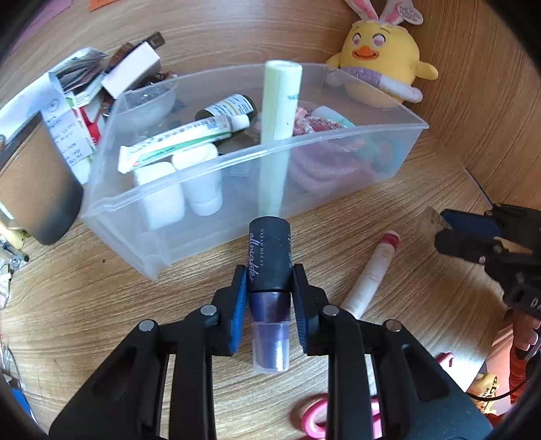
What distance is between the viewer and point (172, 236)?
105 millimetres

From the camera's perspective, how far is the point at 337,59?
29.4cm

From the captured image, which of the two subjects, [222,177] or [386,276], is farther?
[386,276]

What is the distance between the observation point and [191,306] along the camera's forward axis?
0.381 ft

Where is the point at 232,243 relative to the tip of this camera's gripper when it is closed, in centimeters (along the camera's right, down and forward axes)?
(-2.6, -1.8, 1.3)

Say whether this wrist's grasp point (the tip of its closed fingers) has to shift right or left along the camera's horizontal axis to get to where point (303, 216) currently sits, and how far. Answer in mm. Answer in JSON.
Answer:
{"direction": "right", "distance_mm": 25}

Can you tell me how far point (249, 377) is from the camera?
93 millimetres

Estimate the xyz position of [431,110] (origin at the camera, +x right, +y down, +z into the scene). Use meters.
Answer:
(0.306, -0.206, 0.264)

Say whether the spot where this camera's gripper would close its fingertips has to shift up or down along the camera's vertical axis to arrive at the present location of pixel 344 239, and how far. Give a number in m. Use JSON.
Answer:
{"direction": "up", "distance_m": 0.020}

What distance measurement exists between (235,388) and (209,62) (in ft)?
1.241

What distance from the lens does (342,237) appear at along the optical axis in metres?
0.152

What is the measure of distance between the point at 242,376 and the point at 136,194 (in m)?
0.109

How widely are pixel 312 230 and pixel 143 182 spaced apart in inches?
4.69

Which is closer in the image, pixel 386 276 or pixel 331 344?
pixel 331 344

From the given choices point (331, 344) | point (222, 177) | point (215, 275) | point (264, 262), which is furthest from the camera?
point (215, 275)

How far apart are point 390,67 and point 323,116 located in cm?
19.3

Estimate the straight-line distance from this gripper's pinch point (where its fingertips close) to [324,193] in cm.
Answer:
7.1

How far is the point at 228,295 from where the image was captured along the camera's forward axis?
0.292 feet

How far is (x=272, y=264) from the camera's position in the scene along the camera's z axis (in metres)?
0.108

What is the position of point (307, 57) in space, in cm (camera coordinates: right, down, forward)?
(6.8, -30.1, 29.7)

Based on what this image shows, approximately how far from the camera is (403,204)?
0.577 feet

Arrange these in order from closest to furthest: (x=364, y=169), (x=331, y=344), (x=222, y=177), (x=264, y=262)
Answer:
(x=331, y=344)
(x=222, y=177)
(x=264, y=262)
(x=364, y=169)

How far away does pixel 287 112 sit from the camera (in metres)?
0.082

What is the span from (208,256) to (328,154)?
0.332ft

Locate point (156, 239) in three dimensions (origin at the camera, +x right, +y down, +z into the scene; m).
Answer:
(-0.061, 0.010, 0.098)

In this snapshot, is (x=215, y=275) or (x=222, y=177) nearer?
(x=222, y=177)

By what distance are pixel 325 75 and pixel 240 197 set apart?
0.231 m
